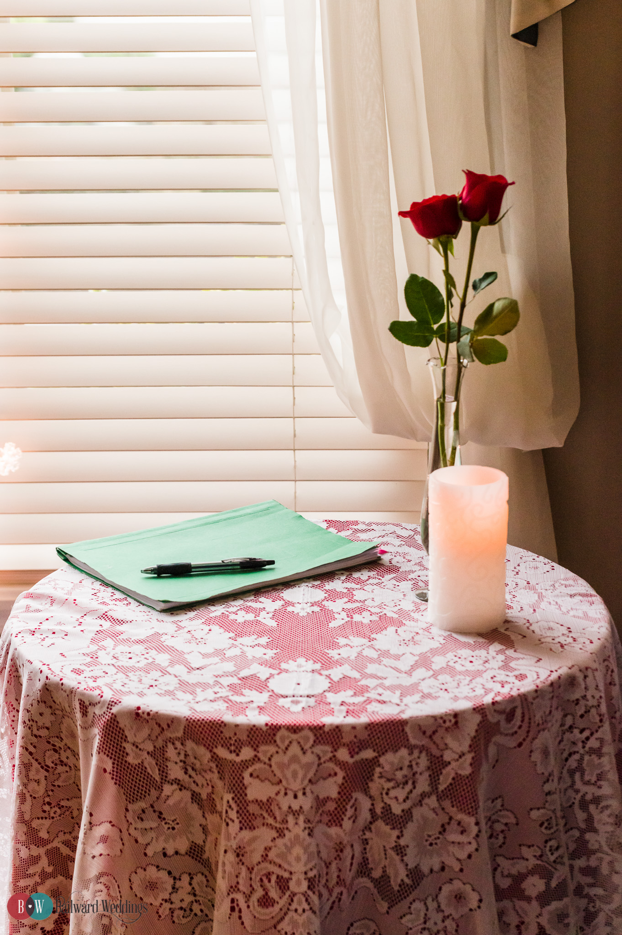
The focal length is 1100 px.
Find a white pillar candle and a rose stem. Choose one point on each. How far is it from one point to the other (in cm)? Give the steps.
White pillar candle: pixel (467, 549), depth: about 100.6 cm
Rose stem: pixel (458, 336), depth: about 106.1 cm
Gap across the image: about 20.1 cm
Depth gap = 106.1 - 100.6 = 5.5 cm
Distance = sqrt(gap across the image^2 + depth gap^2) = sqrt(20.1^2 + 5.5^2) = 20.8 cm
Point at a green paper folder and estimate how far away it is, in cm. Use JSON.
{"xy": [216, 545], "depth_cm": 121.4}
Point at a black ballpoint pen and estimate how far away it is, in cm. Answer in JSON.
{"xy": [207, 567], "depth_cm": 114.4}
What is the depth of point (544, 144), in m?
1.412
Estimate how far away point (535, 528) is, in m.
1.519
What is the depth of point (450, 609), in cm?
102.2
